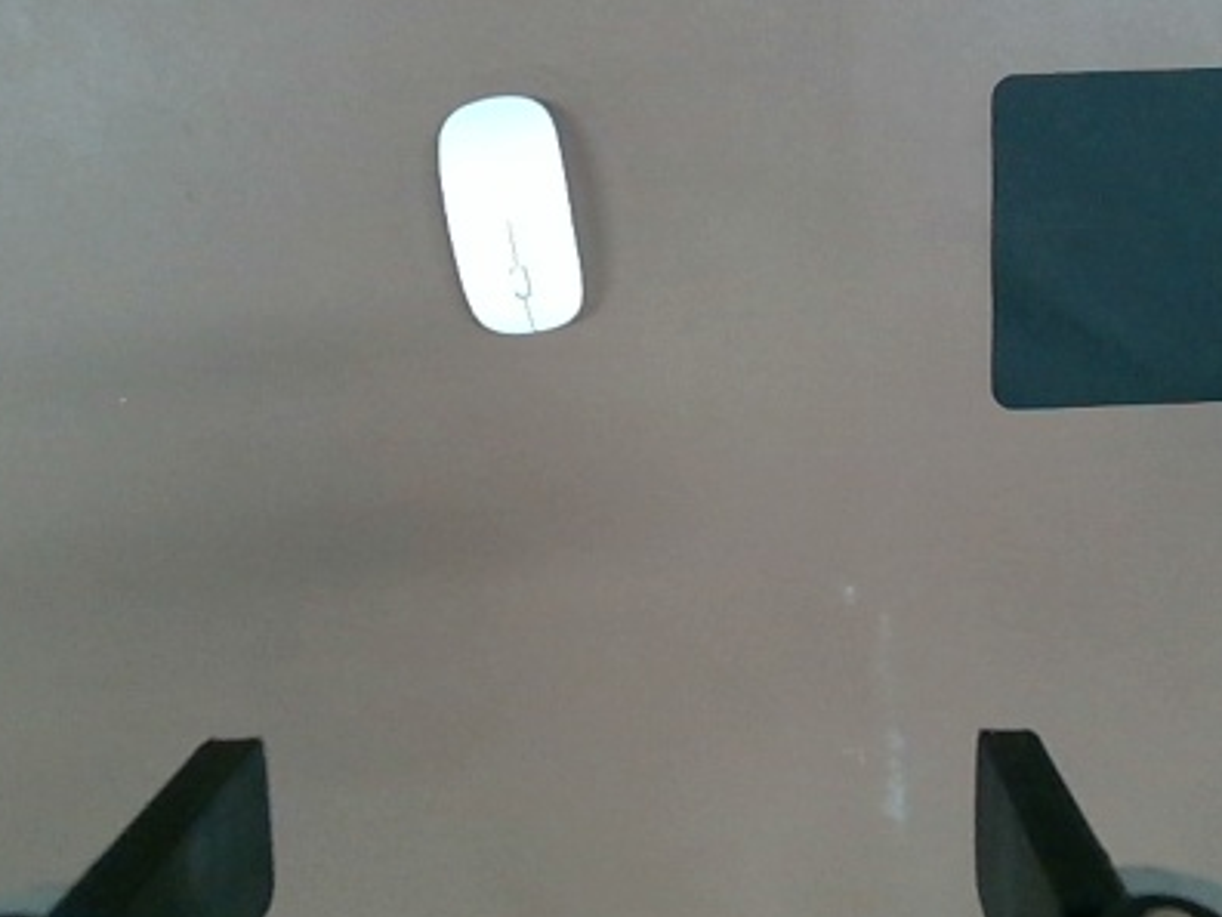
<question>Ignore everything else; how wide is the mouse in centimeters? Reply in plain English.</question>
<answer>Width-wise, the mouse comes in at 6.1 centimeters.</answer>
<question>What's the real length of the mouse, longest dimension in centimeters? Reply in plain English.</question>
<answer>The overall length of the mouse works out to 11.4 centimeters.</answer>
